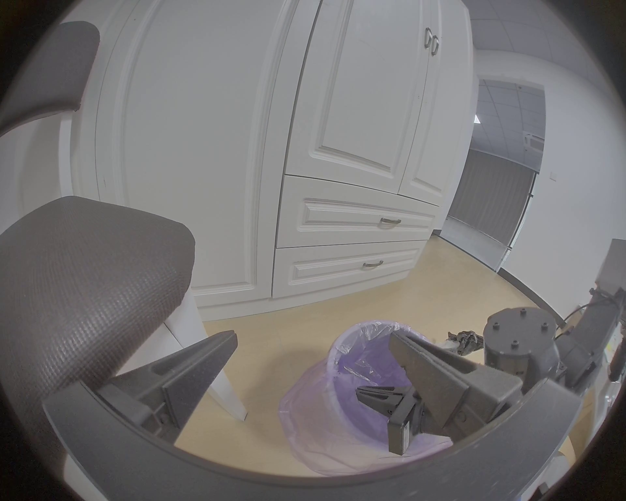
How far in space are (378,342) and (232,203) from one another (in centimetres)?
42.2

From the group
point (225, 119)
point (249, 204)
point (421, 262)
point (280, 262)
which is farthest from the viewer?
point (421, 262)

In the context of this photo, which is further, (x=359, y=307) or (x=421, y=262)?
(x=421, y=262)

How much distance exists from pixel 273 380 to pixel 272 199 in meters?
0.449

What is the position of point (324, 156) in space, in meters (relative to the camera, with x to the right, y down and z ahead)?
(0.028, -0.220, 0.360)

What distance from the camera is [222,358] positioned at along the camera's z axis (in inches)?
2.98

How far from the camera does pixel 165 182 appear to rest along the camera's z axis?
24.4 centimetres

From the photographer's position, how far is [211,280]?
0.394 metres

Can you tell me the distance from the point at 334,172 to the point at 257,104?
0.228 metres

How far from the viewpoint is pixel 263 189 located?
34.2 cm

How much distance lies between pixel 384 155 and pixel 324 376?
536 millimetres

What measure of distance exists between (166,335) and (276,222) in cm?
34.1

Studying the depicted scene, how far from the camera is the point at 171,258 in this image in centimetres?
6.4

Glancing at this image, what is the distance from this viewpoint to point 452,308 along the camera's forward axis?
0.726 metres

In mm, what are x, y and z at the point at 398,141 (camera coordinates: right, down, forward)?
(256, -329, 416)

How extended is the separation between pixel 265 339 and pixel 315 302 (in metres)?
0.241

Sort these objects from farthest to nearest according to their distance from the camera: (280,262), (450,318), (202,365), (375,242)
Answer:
(450,318) → (375,242) → (280,262) → (202,365)

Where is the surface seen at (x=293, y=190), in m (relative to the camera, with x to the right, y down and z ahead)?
(-0.043, -0.138, 0.371)

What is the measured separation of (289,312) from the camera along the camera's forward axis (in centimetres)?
58.2

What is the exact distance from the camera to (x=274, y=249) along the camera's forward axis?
434mm

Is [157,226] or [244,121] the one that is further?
[244,121]

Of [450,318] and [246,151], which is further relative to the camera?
[450,318]

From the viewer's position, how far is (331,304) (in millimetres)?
651
